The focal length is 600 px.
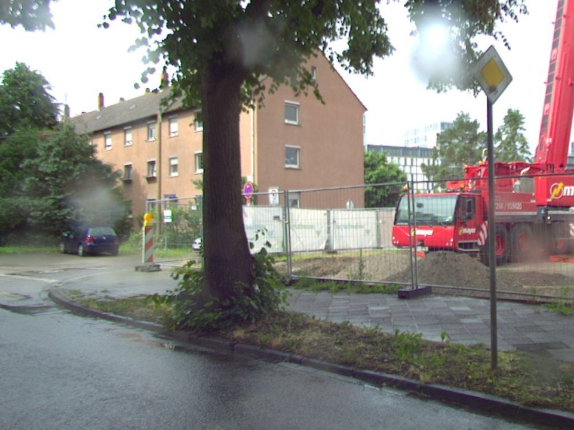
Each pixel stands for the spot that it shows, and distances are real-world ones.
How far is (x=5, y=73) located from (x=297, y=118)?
21.5 meters

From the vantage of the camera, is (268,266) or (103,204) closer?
(268,266)

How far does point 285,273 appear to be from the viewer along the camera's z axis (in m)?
8.72

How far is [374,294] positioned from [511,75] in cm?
627

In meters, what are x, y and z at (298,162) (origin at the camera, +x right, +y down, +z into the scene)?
(0.79, -3.26, 38.31)

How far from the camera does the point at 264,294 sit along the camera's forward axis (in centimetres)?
873

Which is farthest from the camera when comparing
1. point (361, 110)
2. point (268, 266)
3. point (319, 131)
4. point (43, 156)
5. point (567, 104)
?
point (361, 110)

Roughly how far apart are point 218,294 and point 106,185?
3140 cm

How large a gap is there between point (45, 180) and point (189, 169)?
10109 mm

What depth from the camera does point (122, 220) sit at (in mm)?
36760

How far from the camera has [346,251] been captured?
2495 cm

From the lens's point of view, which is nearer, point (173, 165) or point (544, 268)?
point (544, 268)

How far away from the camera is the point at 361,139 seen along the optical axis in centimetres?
4195

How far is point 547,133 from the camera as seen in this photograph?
25405 mm

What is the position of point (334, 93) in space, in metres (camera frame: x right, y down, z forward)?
(3.28, -8.06, 40.43)

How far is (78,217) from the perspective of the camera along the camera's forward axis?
1348 inches

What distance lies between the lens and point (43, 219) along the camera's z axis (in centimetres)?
3410

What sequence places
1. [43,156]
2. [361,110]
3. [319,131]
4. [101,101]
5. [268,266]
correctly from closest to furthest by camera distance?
1. [268,266]
2. [43,156]
3. [319,131]
4. [361,110]
5. [101,101]

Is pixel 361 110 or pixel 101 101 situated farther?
pixel 101 101

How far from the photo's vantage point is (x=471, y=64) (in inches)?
205

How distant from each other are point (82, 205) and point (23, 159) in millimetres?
5489

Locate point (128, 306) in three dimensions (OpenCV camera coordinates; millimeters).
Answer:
(-2626, 1514, 10737)

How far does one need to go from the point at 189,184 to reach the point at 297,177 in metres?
8.15
